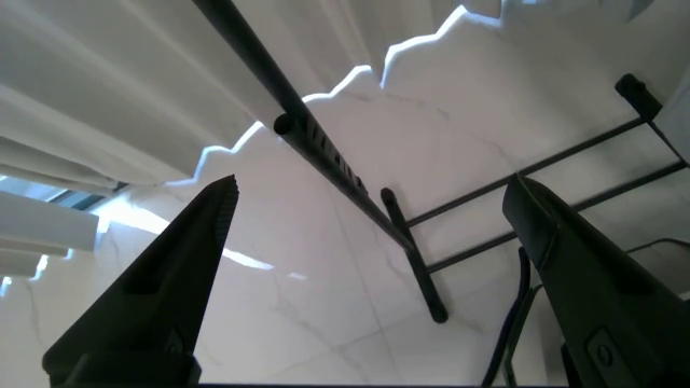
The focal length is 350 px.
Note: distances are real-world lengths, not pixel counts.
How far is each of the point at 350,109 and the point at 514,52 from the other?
0.550 m

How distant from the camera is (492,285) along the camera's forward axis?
909 millimetres

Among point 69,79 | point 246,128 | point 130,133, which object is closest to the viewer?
point 69,79

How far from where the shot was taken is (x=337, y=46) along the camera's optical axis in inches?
43.60

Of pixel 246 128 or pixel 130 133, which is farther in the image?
pixel 246 128

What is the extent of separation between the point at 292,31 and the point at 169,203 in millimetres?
801

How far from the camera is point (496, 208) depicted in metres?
0.954

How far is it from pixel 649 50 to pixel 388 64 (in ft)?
2.438

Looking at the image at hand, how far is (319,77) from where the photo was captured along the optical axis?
1.187 metres

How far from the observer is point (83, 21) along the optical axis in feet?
2.537

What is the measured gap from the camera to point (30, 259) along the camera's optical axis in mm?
1404

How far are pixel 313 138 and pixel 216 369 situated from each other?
3.198 feet

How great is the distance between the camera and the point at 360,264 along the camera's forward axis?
1.036 m

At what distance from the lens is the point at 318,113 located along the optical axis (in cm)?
125.3

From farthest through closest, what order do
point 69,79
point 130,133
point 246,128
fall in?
1. point 246,128
2. point 130,133
3. point 69,79

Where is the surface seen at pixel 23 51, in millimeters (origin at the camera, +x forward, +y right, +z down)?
(788, -728, -329)

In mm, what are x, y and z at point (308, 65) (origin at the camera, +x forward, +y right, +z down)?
(1125, -108, -419)

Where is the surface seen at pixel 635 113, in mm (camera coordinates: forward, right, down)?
(926, 786, -218)

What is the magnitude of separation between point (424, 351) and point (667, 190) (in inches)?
28.59

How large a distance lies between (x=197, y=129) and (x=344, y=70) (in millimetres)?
547

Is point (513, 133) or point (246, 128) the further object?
point (246, 128)

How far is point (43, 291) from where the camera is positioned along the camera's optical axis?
1.398 meters
